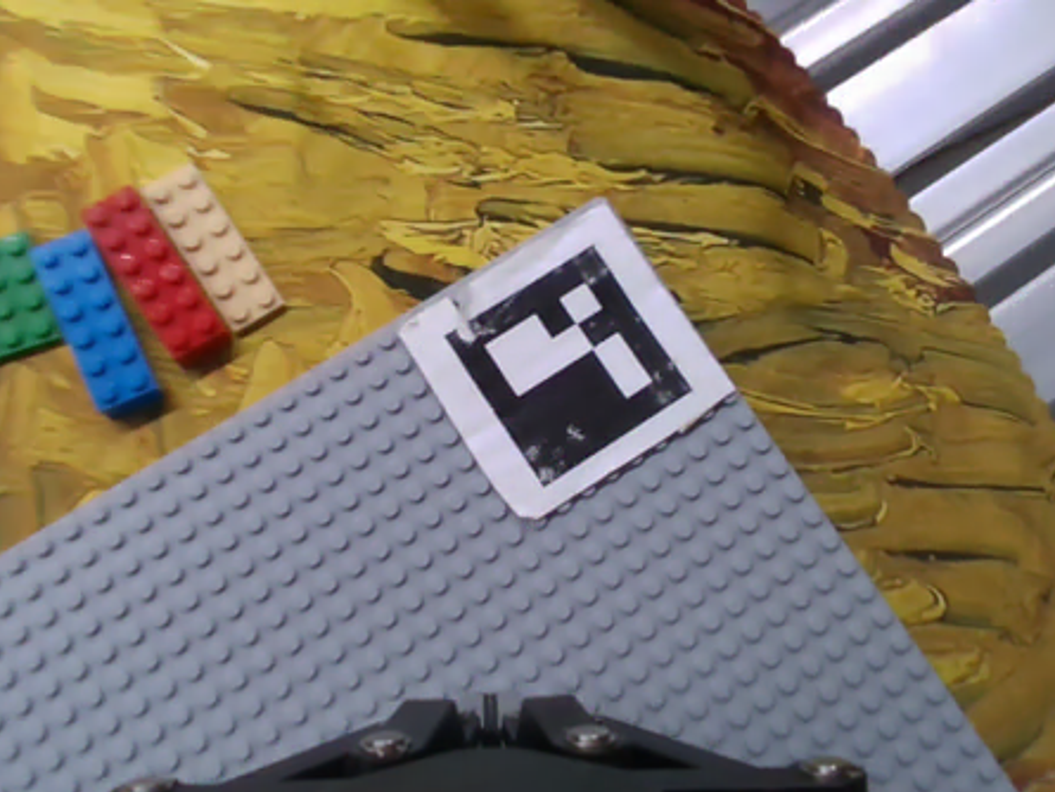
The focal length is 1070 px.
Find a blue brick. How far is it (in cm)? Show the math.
Position in the image: (69, 271)
Edge pixels: (56, 239), (133, 410)
Size in pixels = √((133 - 56)² + (410 - 239)²) = 188 px
Physical size ≈ 5.1 cm
Distance from the camera = focal length · physical size / size in pixels = 1070 · 5.1 / 188 = 29.0 cm
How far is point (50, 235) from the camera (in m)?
0.295
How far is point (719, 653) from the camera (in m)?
0.285
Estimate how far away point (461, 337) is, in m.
0.296
